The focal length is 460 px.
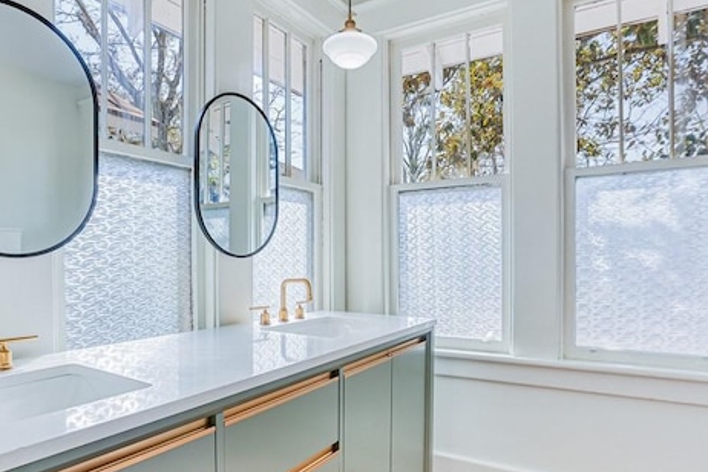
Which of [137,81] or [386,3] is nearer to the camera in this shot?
[137,81]

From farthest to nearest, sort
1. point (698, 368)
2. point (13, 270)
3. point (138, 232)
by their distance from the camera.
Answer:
point (698, 368)
point (138, 232)
point (13, 270)

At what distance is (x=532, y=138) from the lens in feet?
7.69

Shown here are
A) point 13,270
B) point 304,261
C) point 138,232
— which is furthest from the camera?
point 304,261

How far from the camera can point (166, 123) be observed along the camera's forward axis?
180 centimetres

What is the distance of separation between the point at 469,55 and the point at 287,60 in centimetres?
99

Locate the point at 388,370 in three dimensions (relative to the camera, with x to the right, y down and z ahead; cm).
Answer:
(13, 52, 178)

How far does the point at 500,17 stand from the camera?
99.5 inches

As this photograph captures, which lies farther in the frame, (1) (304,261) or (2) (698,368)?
(1) (304,261)

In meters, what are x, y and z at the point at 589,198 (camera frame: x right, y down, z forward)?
(1.11, -0.17, 2.27)

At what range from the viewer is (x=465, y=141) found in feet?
8.49

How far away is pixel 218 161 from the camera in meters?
1.98

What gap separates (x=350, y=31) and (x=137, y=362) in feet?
4.64

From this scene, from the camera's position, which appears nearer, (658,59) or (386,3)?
(658,59)

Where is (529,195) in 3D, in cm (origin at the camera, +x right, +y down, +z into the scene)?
(86, -19, 234)

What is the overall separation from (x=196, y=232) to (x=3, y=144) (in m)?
0.72

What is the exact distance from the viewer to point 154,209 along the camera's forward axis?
67.7 inches

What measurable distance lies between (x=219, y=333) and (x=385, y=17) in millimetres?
2043

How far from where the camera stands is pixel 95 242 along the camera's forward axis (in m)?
1.51

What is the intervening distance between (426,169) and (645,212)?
1081 millimetres

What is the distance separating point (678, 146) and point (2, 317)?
2644mm

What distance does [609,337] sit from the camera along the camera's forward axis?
86.6 inches

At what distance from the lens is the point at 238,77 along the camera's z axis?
209cm
